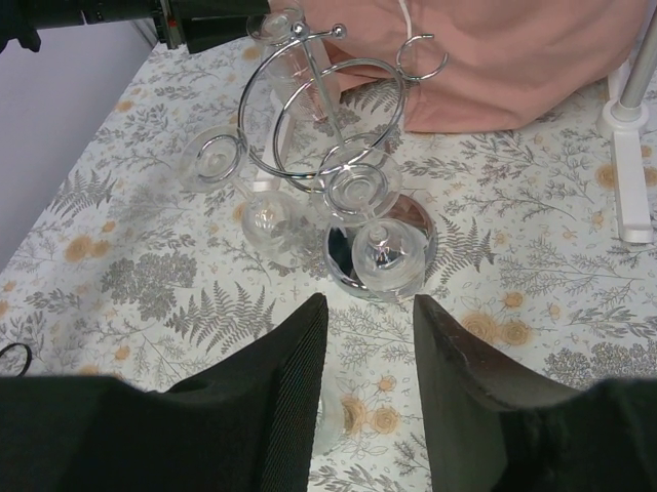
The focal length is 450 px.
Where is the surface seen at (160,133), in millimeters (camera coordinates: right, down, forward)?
(-289, -195, 802)

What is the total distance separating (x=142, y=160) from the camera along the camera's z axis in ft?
2.568

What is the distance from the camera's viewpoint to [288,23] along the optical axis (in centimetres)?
41.5

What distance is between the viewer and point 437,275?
53.3 cm

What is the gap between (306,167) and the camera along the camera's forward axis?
67.1cm

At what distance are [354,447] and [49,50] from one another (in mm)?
817

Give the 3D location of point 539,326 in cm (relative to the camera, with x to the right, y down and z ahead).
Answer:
(23.4, 8.9, 46.9)

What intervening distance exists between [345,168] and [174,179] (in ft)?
1.564

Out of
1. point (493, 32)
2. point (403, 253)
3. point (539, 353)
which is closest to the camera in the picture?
point (403, 253)

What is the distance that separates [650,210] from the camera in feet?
1.607

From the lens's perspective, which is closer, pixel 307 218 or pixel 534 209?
pixel 534 209

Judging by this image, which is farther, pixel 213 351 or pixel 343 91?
pixel 343 91

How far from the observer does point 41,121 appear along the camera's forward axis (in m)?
0.812

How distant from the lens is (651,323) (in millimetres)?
435

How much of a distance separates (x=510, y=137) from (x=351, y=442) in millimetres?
443

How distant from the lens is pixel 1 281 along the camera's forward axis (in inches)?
29.18

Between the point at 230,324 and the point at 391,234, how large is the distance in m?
0.275
